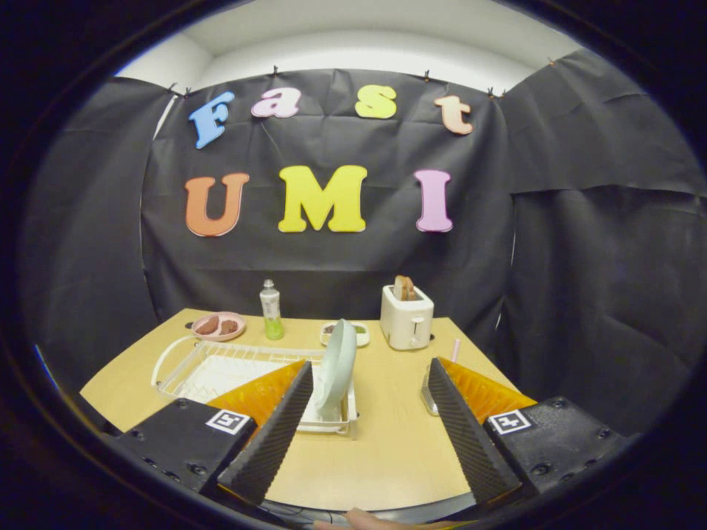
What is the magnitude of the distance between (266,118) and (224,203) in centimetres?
47.4

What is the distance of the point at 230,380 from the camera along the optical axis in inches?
17.56

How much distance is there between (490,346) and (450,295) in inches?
17.45

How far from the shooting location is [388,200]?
921 millimetres

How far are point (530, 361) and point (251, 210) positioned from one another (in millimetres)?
1355

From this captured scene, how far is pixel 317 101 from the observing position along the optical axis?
0.810m

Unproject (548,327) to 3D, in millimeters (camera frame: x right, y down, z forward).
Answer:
(725, 266, 634)

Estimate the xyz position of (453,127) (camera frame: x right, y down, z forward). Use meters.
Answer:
(0.448, -0.752, 0.861)

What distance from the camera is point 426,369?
21.55 inches

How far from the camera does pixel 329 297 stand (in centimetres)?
96.9

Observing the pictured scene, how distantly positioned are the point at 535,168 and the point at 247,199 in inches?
48.10

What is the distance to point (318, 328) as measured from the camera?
31.71 inches

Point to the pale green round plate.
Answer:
(336,366)

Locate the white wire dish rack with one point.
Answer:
(191, 368)

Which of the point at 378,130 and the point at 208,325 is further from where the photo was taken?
the point at 378,130

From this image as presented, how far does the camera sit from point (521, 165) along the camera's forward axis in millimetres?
789

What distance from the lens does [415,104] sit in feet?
2.767

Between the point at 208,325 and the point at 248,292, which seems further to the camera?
the point at 248,292

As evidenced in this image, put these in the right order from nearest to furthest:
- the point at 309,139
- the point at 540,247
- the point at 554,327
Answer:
the point at 554,327
the point at 540,247
the point at 309,139
